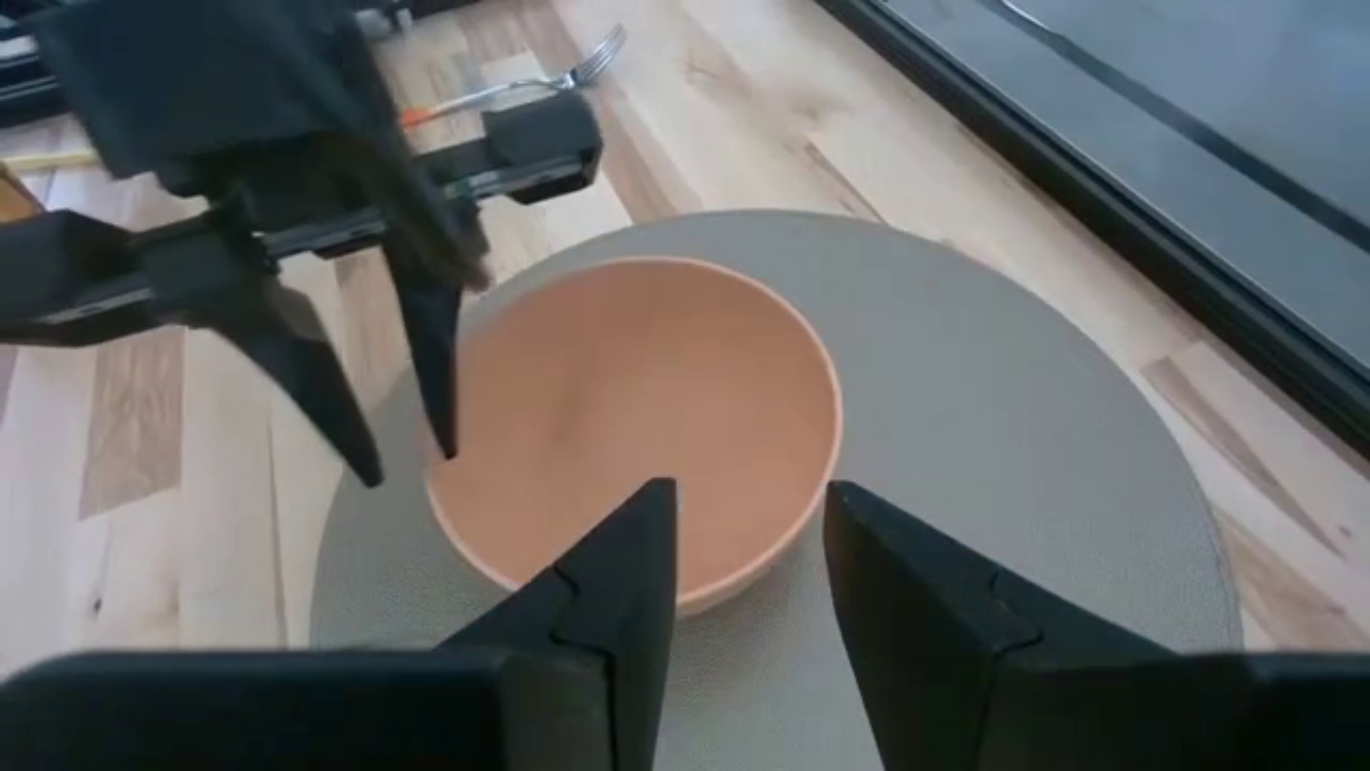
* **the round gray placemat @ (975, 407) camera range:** 31.6 cm
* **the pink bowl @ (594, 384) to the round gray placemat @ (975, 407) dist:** 17.3 cm
